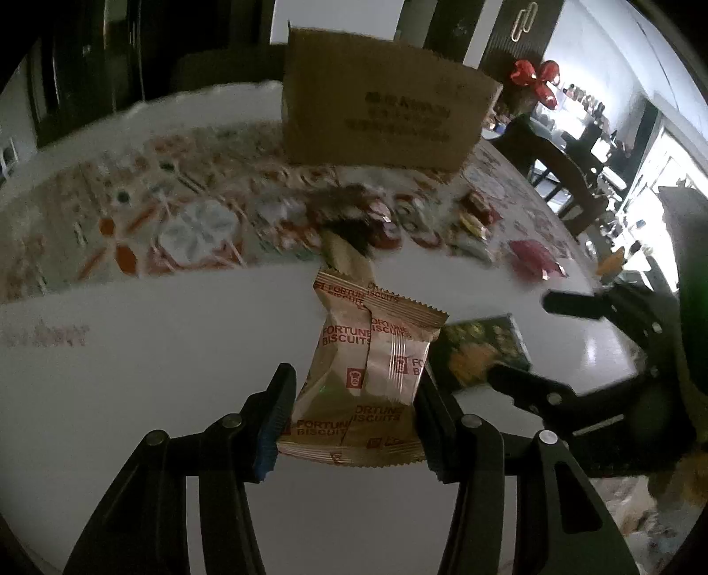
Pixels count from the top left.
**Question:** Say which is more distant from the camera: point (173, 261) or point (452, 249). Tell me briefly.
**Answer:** From the camera's viewpoint, the farther of point (173, 261) and point (452, 249) is point (452, 249).

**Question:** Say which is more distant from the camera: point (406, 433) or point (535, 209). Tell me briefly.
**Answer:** From the camera's viewpoint, the farther of point (406, 433) and point (535, 209) is point (535, 209).

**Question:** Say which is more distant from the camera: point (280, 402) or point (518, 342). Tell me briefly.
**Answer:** From the camera's viewpoint, the farther of point (280, 402) and point (518, 342) is point (518, 342).

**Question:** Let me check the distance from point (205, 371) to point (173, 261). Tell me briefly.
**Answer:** Point (205, 371) and point (173, 261) sit about 3.8 in from each other.

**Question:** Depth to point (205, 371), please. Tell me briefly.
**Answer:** From the viewpoint of this photo, point (205, 371) is 5.7 in away.

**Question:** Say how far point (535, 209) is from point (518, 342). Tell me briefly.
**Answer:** The estimated distance from point (518, 342) to point (535, 209) is 11.3 in.

